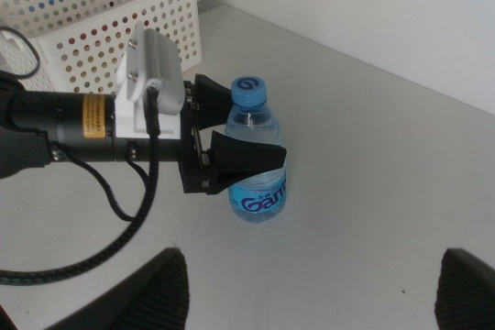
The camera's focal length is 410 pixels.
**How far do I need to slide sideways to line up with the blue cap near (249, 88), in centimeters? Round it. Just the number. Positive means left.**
+4

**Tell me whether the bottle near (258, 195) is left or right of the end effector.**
left

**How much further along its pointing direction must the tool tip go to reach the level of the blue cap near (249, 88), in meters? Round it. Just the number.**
0.26

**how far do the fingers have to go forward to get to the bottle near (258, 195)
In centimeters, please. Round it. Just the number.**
29

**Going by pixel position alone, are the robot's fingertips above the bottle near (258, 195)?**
no

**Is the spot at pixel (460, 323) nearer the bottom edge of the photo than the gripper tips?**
yes

